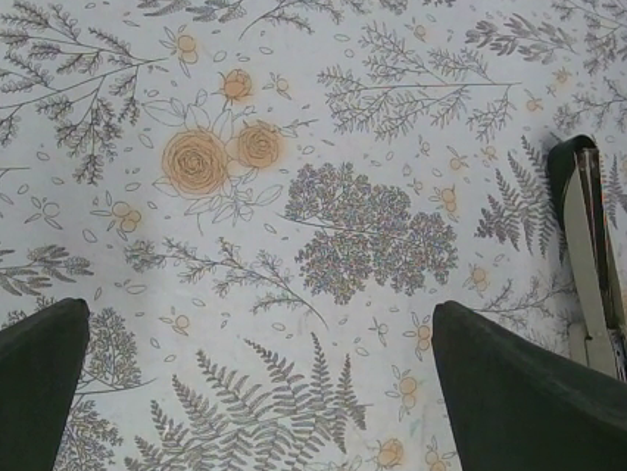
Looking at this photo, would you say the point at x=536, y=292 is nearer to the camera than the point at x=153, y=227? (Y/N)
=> N.
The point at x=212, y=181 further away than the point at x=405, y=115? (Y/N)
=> N.
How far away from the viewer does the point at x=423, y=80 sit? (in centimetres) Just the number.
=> 40.6
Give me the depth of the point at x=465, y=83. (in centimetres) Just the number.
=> 42.1
